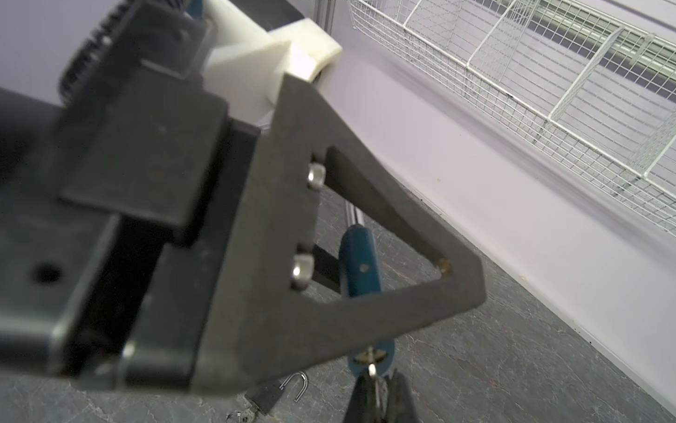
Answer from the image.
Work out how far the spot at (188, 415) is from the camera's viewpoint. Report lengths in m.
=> approximately 0.362 m
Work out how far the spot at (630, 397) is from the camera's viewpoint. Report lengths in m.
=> approximately 0.443 m
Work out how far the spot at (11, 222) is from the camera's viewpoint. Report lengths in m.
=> approximately 0.046 m
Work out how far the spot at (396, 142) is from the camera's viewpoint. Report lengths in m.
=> approximately 0.714 m
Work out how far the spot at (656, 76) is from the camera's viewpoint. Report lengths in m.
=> approximately 0.342 m
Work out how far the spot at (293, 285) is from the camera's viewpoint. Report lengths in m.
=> approximately 0.068 m
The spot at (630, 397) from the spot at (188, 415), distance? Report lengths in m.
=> approximately 0.637 m
